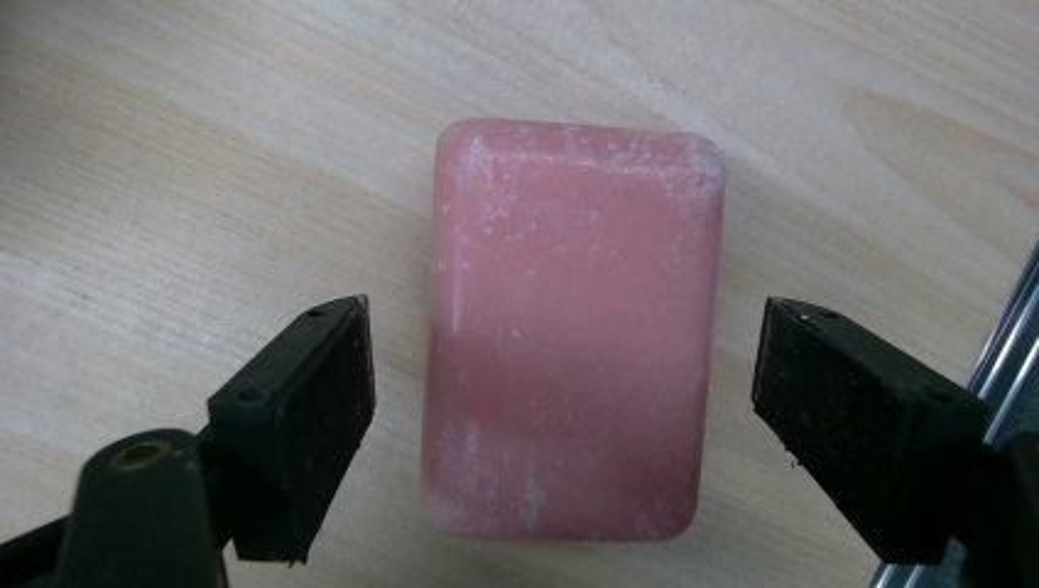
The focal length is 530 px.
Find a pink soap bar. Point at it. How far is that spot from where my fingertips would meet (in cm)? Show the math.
Where the fingertips would meet: pixel (560, 334), depth ≈ 11.2 cm
Pink soap bar: pixel (579, 209), depth ≈ 9.1 cm
Ahead = object depth - fingertip depth = 9.1 - 11.2 = -2.1 cm
Right of the fingertips ≈ 0.2 cm
Down from the fingertips ≈ -2.3 cm
Total distance = √(ahead² + right² + down²) = √((-2.1)² + 0.2² + (-2.3)²) = 3.1 cm
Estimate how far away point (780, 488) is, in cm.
12.7
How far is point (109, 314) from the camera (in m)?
0.118
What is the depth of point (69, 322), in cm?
11.8
